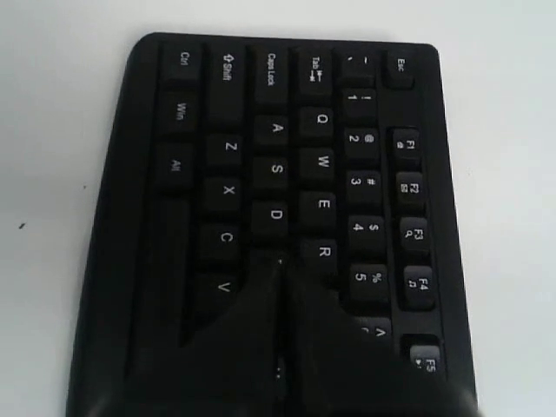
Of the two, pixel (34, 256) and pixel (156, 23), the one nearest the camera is pixel (34, 256).
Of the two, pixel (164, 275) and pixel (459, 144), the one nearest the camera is pixel (164, 275).
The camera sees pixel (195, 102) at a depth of 18.1 centimeters.
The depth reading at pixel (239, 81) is 18.4 centimeters.
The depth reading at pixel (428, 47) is 20.0 centimeters.
